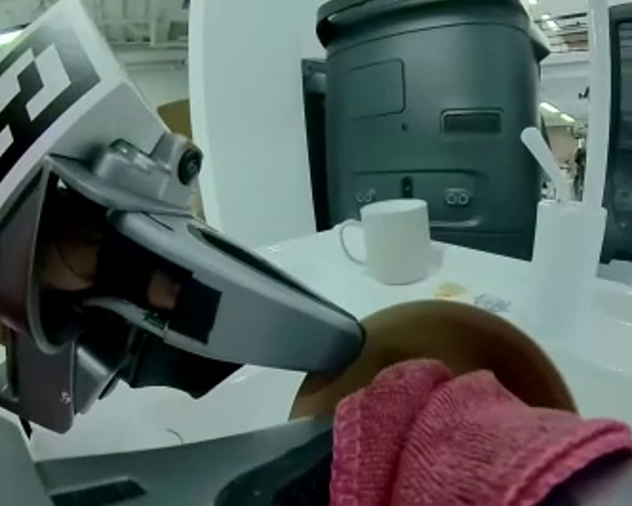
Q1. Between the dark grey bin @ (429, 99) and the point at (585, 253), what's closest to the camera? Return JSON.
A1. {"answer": "point at (585, 253)"}

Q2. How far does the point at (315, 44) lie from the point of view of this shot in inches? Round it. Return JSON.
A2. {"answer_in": 36}

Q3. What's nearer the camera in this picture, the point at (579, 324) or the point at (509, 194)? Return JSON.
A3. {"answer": "point at (579, 324)"}

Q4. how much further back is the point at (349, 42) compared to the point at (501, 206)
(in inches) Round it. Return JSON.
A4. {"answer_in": 5}

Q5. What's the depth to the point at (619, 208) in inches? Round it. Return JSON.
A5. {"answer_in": 17}

